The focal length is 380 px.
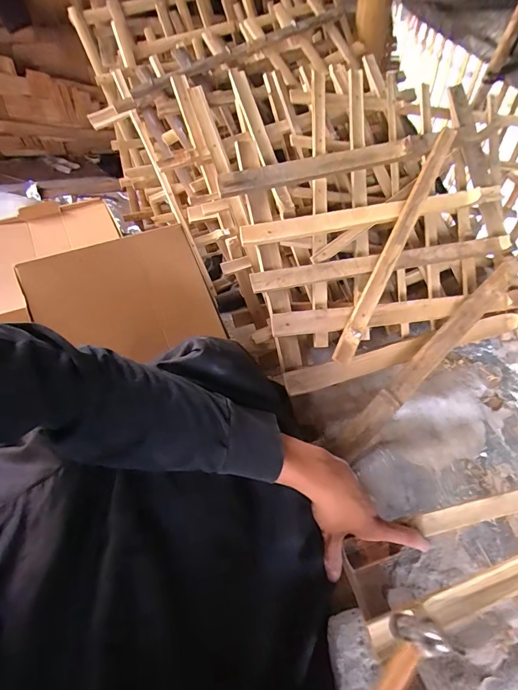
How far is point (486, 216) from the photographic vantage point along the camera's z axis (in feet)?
2.388

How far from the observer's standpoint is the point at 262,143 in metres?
0.712

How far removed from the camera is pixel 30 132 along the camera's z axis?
3.052ft

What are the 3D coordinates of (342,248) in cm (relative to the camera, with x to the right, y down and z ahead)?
(14.9, -17.3, 67.9)

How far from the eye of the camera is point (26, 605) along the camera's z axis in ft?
1.072

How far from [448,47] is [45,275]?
222.4 centimetres

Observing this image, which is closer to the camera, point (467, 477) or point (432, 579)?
point (432, 579)

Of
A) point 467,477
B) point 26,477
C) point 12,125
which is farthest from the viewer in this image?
point 12,125

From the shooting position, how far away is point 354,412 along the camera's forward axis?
64.3 centimetres

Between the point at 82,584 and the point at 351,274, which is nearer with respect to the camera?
the point at 82,584

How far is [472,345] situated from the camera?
2.379 feet

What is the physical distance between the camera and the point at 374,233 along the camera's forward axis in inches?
28.71

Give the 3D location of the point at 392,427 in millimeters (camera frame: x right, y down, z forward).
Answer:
(221, 136, 627)

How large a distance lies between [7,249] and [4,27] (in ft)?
1.528

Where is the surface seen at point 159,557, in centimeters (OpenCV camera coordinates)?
(-9.9, 21.2, 37.9)

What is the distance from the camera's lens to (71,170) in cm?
108.4

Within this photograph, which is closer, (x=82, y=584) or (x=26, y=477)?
(x=82, y=584)

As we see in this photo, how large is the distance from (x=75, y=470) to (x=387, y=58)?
126.6 cm

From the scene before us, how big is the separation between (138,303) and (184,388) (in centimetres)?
28.7

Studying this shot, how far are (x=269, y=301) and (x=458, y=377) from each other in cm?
37.1

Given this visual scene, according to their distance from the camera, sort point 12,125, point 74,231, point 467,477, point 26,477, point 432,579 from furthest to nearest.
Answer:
1. point 12,125
2. point 74,231
3. point 467,477
4. point 432,579
5. point 26,477

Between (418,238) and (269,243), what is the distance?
0.352m

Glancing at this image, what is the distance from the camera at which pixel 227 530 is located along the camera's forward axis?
1.337ft
